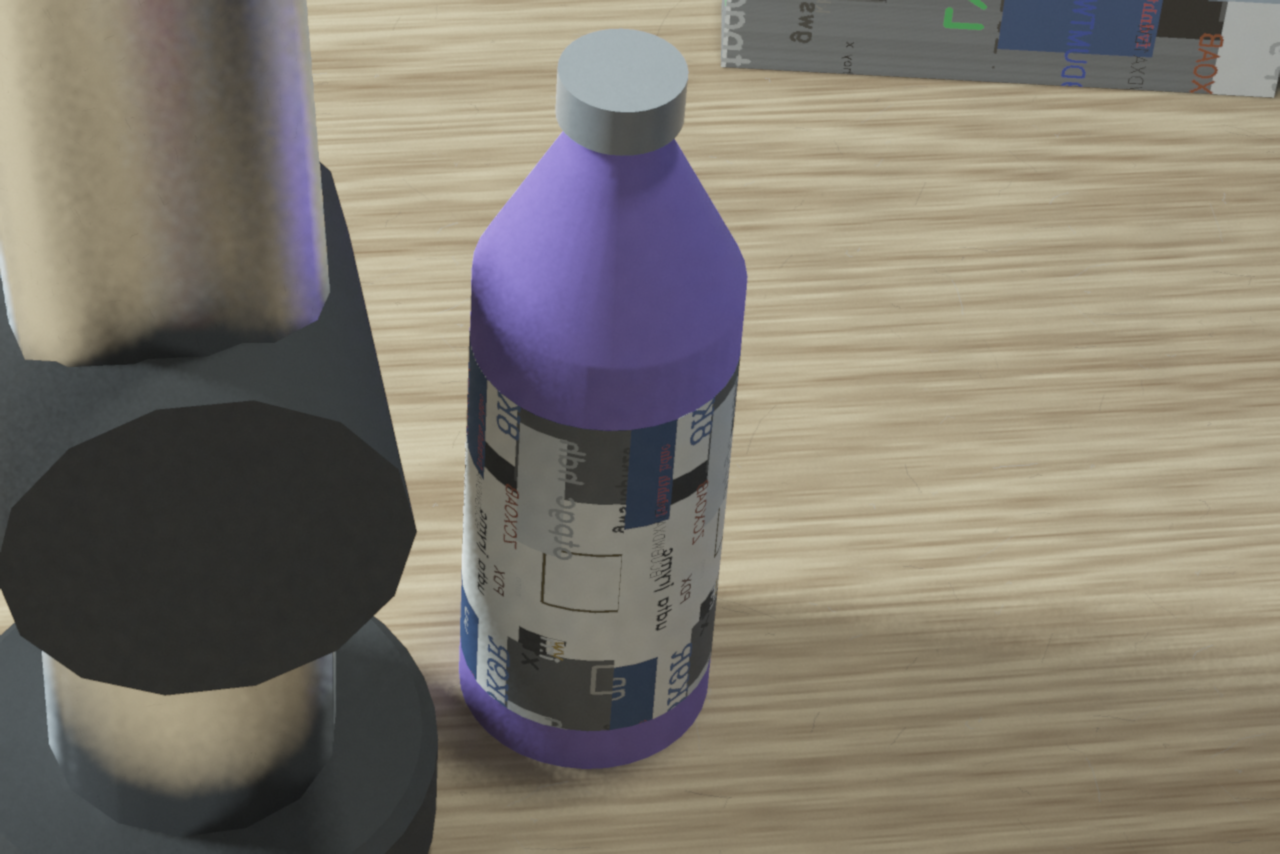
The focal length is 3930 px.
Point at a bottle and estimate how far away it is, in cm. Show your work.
Position in the image: (599, 424)
Edges: (467, 386), (734, 410)
Apparent span = √((734 − 467)² + (410 − 386)²) = 268 px
Real span ≈ 6.5 cm
Distance = focal length × real span / apparent span = 3930 × 6.5 / 268 = 95.3 cm
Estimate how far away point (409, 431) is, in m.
1.106
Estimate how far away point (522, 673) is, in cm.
100.1
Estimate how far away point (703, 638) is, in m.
1.012
